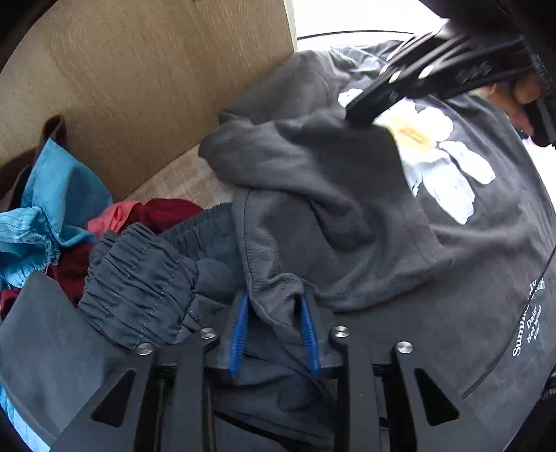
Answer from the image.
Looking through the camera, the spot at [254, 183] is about 14.3 cm away.
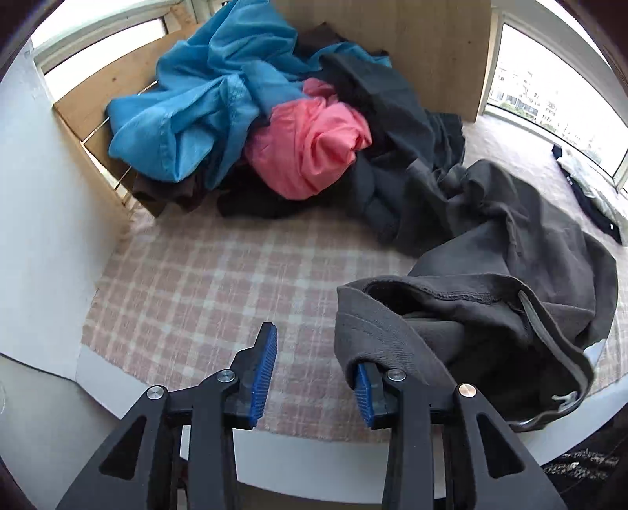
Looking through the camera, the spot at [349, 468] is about 15.4 cm away.
